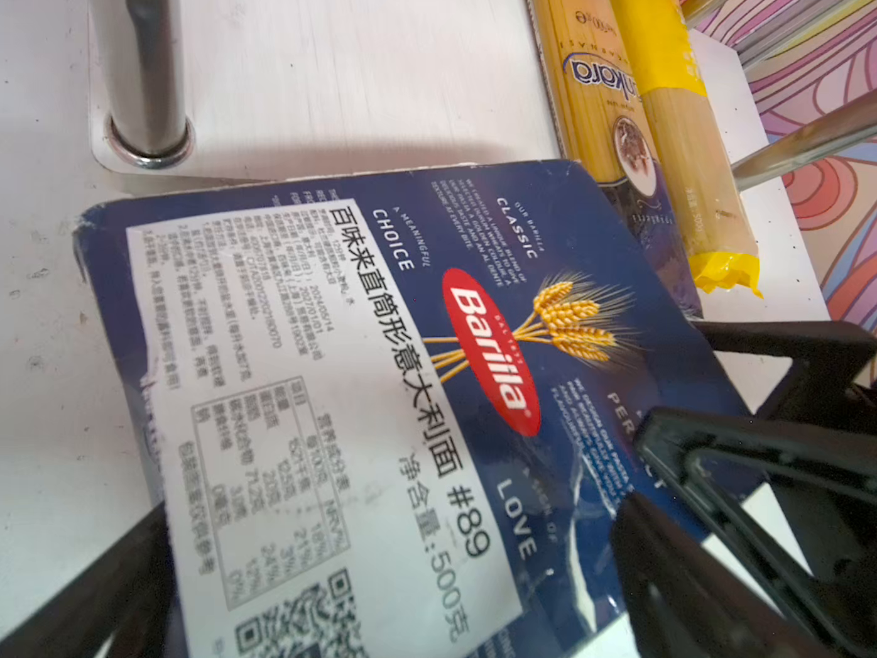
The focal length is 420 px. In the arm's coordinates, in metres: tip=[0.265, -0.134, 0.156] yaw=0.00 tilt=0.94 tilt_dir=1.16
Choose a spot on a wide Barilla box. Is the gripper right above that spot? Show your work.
Wide Barilla box: pixel (397, 350)
Where the gripper would land: (392, 520)
Offset right in the picture ~ 0.006 m
Offset up in the picture ~ 0.039 m
Picture right, in the arm's axes = (cos(yaw), sin(yaw)) = (cos(0.00), sin(0.00)) = (1.000, 0.000)
Picture up, in the arm's axes = (-sin(yaw), cos(yaw)) = (0.000, 1.000)
Move = offset right * picture right + offset up * picture up = 0.006 * (1.000, 0.000) + 0.039 * (0.000, 1.000) = (0.006, 0.039) m
Target = tip + move = (0.265, -0.134) + (0.006, 0.039) = (0.271, -0.095) m
Length of the move = sqrt(0.006**2 + 0.039**2) = 0.039 m
Lined up (within 0.02 m)? 0.039 >= 0.02, so no
